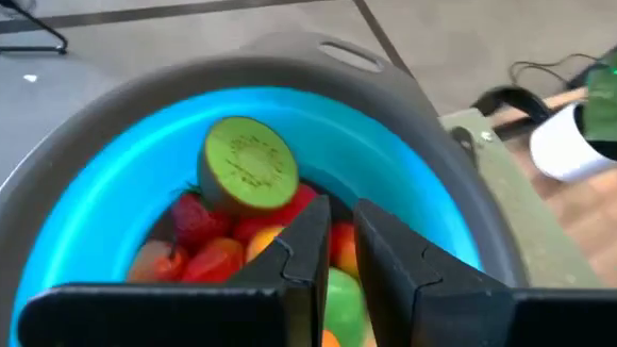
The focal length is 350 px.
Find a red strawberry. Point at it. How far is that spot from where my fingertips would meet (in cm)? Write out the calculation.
Where the fingertips would meet: pixel (341, 218), depth ≈ 11.0 cm
Red strawberry: pixel (202, 225), depth ≈ 16.9 cm
Forward = object depth − fingertip depth = 16.9 − 11.0 = 5.9 cm
Right of the fingertips ≈ -6.3 cm
Down from the fingertips ≈ 1.4 cm
Straight-line distance = √(forward² + right² + down²) = √(5.9² + (-6.3)² + 1.4²) = 8.7 cm
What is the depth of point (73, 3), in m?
1.522
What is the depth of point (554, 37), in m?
2.342
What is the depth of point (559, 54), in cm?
225.3
